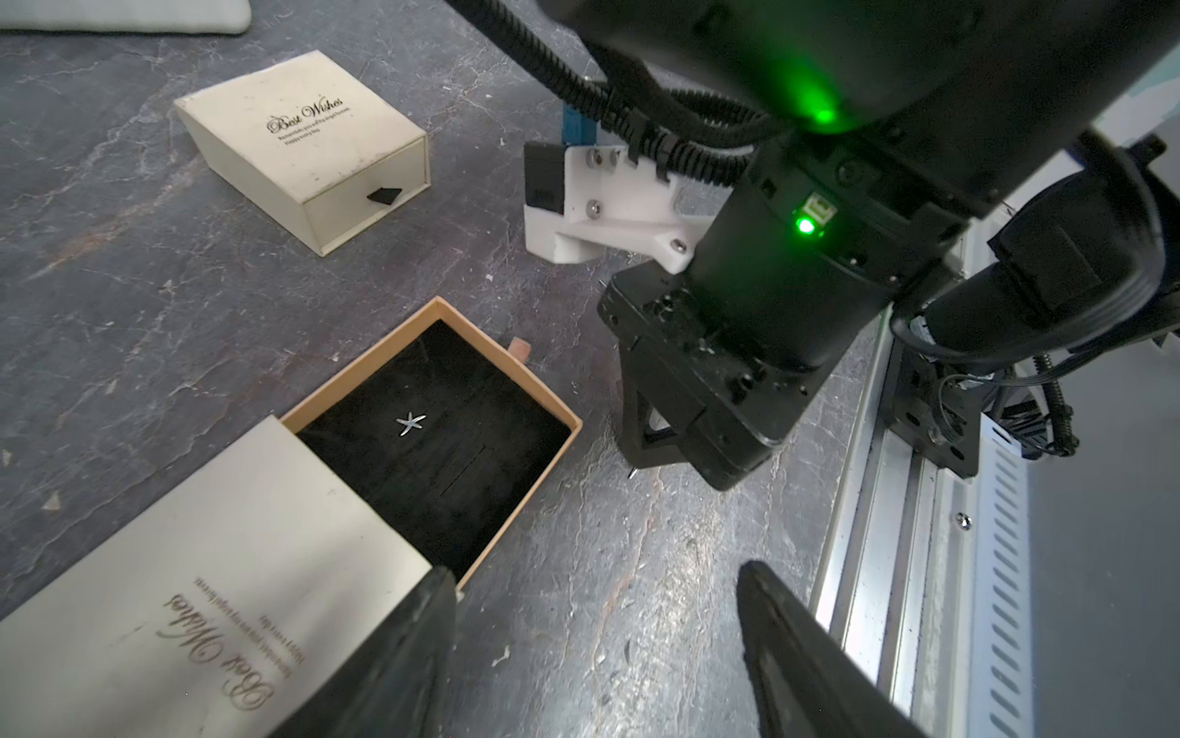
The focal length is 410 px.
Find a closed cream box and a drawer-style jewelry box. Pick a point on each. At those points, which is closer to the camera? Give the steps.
Closed cream box: pixel (299, 146), depth ≈ 20.0 cm
Drawer-style jewelry box: pixel (222, 542), depth ≈ 12.9 cm
Depths: 12.9 < 20.0
Closer: drawer-style jewelry box
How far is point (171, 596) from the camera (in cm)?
12.0
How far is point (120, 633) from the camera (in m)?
0.114
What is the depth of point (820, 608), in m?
0.210
